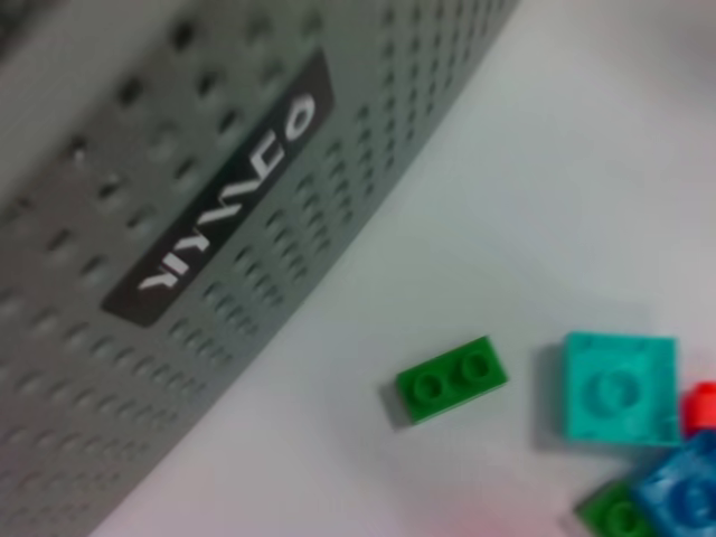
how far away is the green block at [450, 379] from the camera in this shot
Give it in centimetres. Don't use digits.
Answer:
Twenty-one centimetres
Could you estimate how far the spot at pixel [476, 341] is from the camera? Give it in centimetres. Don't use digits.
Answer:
Twenty-one centimetres
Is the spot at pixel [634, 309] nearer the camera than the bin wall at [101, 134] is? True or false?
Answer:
False
